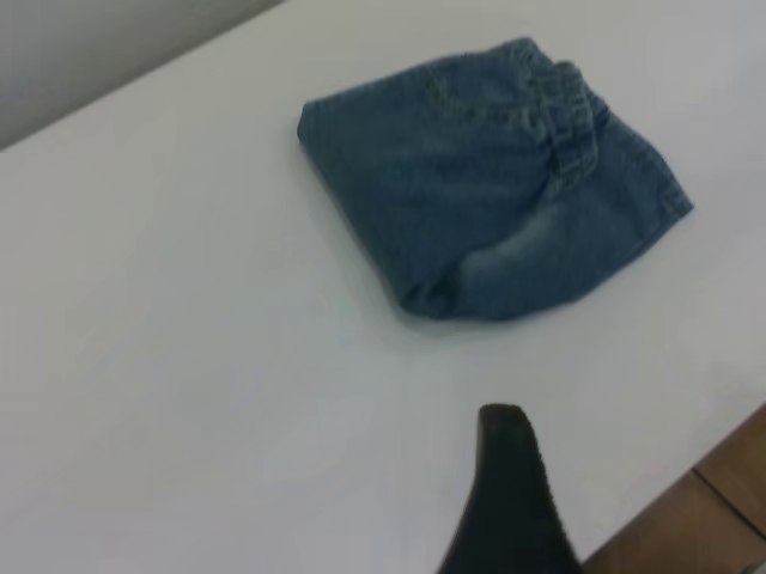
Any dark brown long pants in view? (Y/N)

N

